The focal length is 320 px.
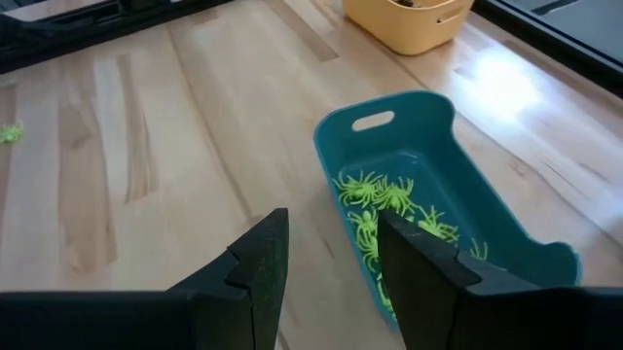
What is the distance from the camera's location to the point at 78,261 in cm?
23.7

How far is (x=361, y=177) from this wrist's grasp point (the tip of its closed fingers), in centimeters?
14.7

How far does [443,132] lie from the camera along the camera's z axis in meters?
0.234

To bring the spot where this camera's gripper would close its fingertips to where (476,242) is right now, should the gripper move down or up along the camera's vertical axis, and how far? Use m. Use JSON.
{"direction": "down", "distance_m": 0.029}

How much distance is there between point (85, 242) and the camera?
0.806 ft

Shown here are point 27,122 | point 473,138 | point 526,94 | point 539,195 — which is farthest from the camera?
point 27,122

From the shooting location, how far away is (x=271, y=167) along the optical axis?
10.82 inches

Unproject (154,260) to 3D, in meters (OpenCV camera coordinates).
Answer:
(-0.115, 0.065, 0.233)

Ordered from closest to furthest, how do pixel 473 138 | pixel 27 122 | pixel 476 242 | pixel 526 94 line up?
pixel 476 242, pixel 473 138, pixel 526 94, pixel 27 122

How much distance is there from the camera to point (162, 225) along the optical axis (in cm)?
25.0

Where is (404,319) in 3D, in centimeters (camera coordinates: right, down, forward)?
(2.6, 4.0, 8.5)

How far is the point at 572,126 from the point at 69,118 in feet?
1.609

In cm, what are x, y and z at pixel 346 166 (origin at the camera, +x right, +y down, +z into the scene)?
(2.9, -0.5, 25.6)

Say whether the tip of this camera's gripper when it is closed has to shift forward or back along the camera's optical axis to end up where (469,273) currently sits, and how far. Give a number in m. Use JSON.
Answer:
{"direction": "back", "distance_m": 0.045}

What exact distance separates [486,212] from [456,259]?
0.532ft

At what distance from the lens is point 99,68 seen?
15.16 inches

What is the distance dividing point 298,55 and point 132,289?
28.4 centimetres

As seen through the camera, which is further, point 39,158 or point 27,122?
point 27,122

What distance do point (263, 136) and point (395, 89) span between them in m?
0.141

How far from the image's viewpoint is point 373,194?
239 mm

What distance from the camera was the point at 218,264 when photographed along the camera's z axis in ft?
0.221

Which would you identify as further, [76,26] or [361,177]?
[76,26]

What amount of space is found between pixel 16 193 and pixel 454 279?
36.3 centimetres

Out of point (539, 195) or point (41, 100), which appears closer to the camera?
point (539, 195)

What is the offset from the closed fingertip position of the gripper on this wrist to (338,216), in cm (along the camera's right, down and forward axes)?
(1.1, 1.5, 13.3)

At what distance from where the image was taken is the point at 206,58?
37.8 centimetres

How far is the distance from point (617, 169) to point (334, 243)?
230mm
